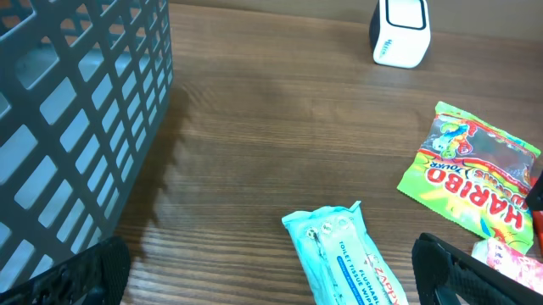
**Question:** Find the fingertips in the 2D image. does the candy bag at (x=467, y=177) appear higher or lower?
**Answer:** Higher.

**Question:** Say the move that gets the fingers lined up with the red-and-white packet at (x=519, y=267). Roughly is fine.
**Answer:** Right 229 mm / down 134 mm.

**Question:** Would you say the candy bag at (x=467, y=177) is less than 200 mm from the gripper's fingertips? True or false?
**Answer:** False.

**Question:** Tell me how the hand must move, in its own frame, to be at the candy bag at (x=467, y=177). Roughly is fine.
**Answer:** Right 233 mm / down 99 mm / forward 211 mm.

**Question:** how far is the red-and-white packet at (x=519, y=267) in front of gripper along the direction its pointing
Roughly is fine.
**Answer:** 110 mm.

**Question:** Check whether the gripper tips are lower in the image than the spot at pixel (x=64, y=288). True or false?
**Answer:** False.

